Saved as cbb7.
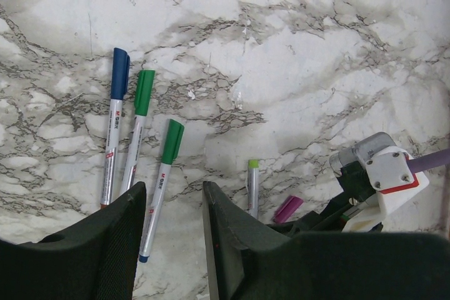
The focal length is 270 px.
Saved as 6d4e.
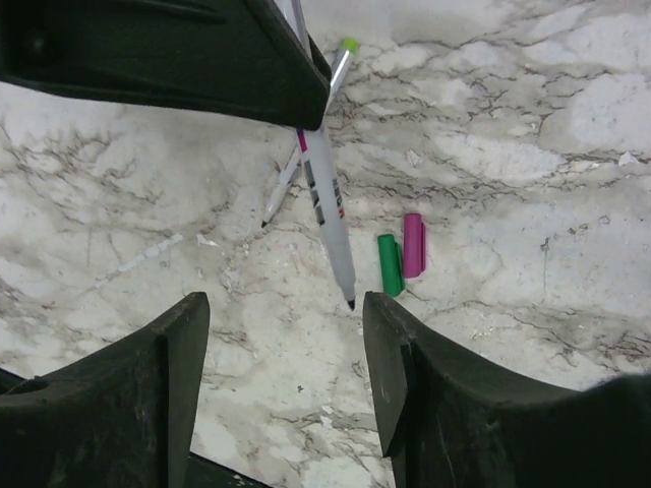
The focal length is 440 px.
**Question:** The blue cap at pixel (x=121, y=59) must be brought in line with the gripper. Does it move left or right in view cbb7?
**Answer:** right

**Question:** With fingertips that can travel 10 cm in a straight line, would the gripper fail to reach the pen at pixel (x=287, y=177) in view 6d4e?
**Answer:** Yep.

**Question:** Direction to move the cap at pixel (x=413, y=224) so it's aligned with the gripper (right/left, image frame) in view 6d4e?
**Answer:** left

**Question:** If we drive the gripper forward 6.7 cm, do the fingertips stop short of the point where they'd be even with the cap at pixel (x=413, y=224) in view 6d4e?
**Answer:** Yep.

